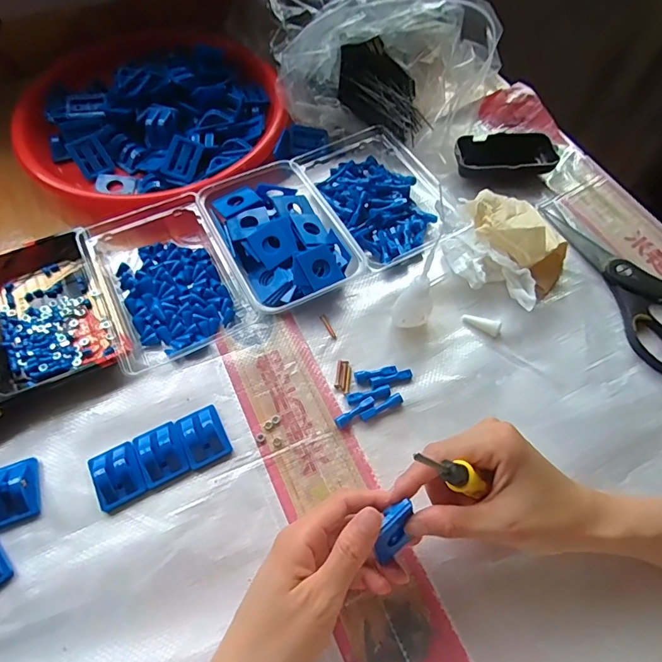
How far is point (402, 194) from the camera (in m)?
0.463
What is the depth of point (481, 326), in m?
0.410
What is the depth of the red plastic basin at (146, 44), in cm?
53.7
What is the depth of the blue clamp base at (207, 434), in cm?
36.6
